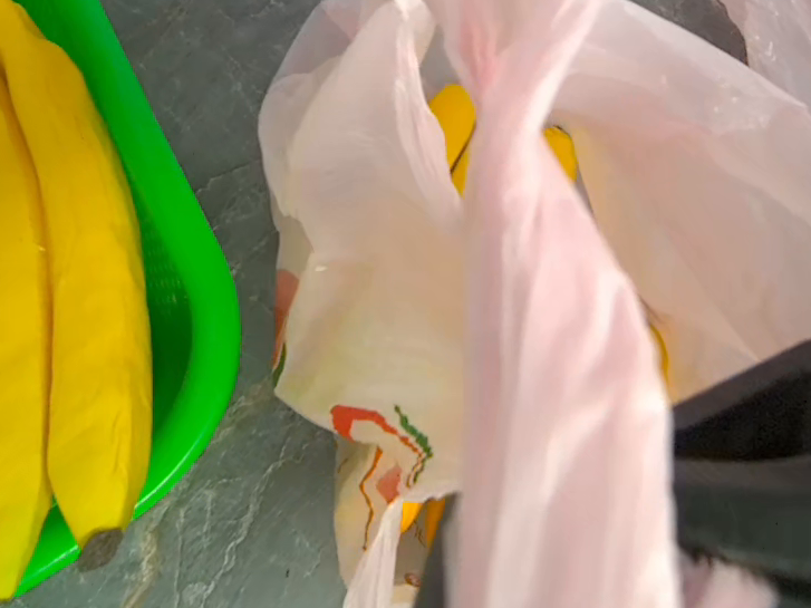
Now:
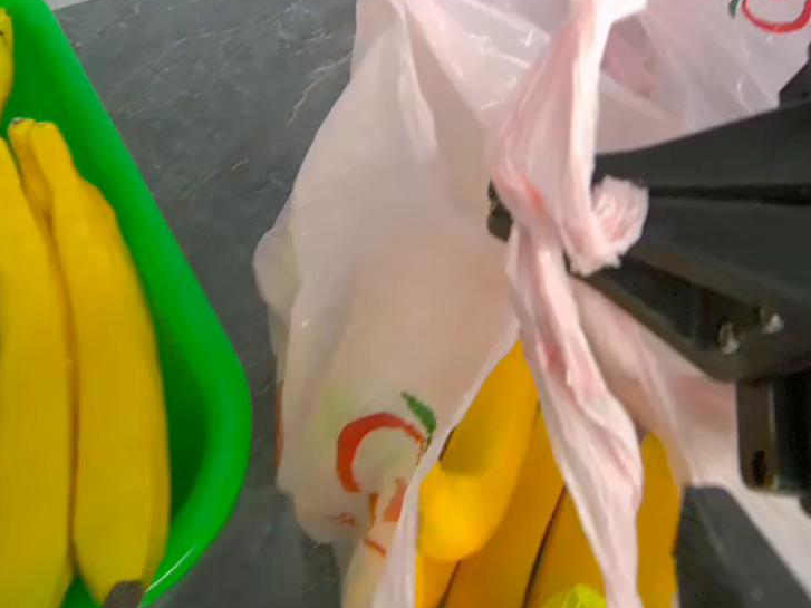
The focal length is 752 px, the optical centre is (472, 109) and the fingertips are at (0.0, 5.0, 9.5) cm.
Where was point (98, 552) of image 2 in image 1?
[74, 496]
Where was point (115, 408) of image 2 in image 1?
[90, 322]
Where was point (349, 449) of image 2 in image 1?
[344, 421]
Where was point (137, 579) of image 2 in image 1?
[116, 525]
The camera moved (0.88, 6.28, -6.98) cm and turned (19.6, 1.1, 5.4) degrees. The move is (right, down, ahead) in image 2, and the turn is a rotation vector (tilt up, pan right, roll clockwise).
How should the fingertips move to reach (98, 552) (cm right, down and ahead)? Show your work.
In image 1: (74, 496)
Lens distortion: small
With the camera's turn undone = (74, 496) rotated by (-19.6, -1.1, -5.4) degrees = (-9, 975)
Disparity in y = 975 - 552 = 423 px
Pixels from centre = 975 - 109 = 866 px
Depth = (focal length * move down - pixels from centre * move ahead) / disparity = (752 * 6.28 - 866 * (-6.98)) / 423 = (4722.56 - (-6044.68)) / 423 = 10767.24 / 423 = 25.5 cm
Right of the camera: about -12.7 cm
Down from the camera: about 14.1 cm
From the fingertips = (right, down, depth) - fingertips = (-12.7, 14.1, 25.5) - (0.0, 5.0, 9.5) = (-12.7, 9.1, 16.0) cm
If I closed now, would that point be between the fingertips? no
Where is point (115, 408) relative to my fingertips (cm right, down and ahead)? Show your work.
In image 1: (90, 322)
Lens distortion: small
With the camera's turn undone = (90, 322) rotated by (-19.6, -1.1, -5.4) degrees = (36, 695)
Disparity in y = 695 - 408 = 287 px
Pixels from centre = 695 - 109 = 586 px
Depth = (focal length * move down - pixels from centre * move ahead) / disparity = (752 * 6.28 - 586 * (-6.98)) / 287 = (4722.56 - (-4090.28)) / 287 = 8812.84 / 287 = 30.7 cm
Right of the camera: about -14.6 cm
Down from the camera: about 11.5 cm
From the fingertips = (right, down, depth) - fingertips = (-14.6, 11.5, 30.7) - (0.0, 5.0, 9.5) = (-14.6, 6.5, 21.2) cm
If I closed now, would that point be between the fingertips? no
